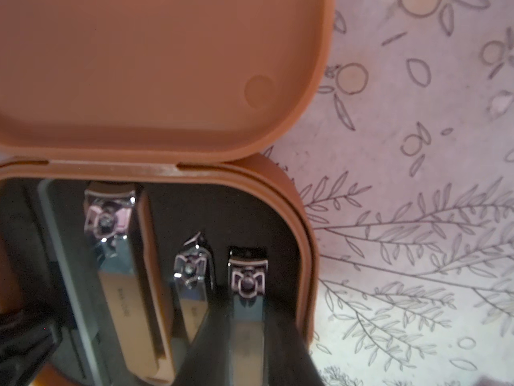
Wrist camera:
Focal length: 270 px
Input: If the camera pans steadily, which direction, left or right, makes the brown nail clipper set case located at (x=126, y=55) drop out of view soonest?
Output: Right
Input: If this photo were printed on thin paper, held up to a light and viewed from the back, on which side would the brown nail clipper set case located at (x=126, y=55) be: left or right?
Output: Right
